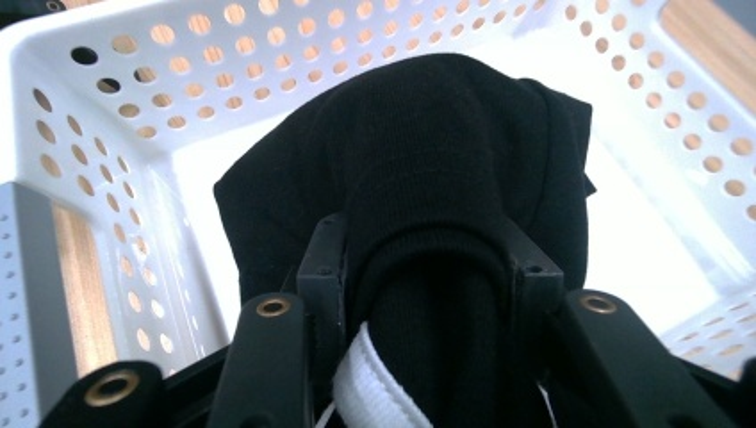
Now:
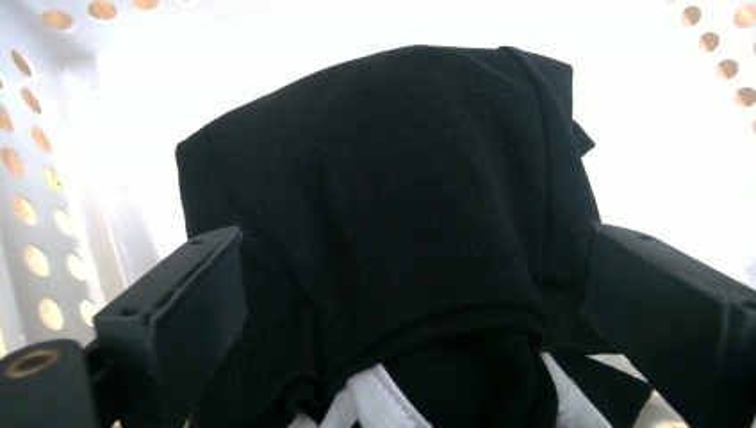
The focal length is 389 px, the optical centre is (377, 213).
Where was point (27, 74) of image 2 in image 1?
[125, 170]
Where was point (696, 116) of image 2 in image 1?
[657, 160]
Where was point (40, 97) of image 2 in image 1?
[132, 186]
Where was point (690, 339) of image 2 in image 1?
on the gripper
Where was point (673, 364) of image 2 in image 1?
on the gripper
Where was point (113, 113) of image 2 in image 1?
[180, 194]
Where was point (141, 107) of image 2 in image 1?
[201, 188]
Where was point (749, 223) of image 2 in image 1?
[720, 249]
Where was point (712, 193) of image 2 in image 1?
[682, 224]
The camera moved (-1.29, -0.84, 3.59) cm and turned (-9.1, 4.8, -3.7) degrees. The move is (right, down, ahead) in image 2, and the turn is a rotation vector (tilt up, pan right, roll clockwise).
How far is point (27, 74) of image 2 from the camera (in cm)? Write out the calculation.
Match in image 1: (125, 170)
Lens distortion: small
With the camera's turn undone = (125, 170) rotated by (9.1, -4.8, 3.7) degrees = (71, 82)
Parallax in x = 71 − 27 = 44 px
Pixels from centre = 71 − 377 = -306 px
Depth = (focal length × move right − pixels from centre × move ahead) / parallax = (389 × (-1.29) − (-306) × 3.59) / 44 = (-501.81 − (-1098.54)) / 44 = 596.73 / 44 = 13.6 cm
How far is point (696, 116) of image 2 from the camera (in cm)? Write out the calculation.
Match in image 1: (657, 160)
Lens distortion: small
With the camera's turn undone = (657, 160) rotated by (9.1, -4.8, 3.7) degrees = (622, 117)
Parallax in x = 622 − 696 = -74 px
Pixels from centre = 622 − 377 = 245 px
Depth = (focal length × move right − pixels from centre × move ahead) / parallax = (389 × (-1.29) − 245 × 3.59) / (-74) = (-501.81 − 879.55) / (-74) = -1381.36 / (-74) = 18.7 cm
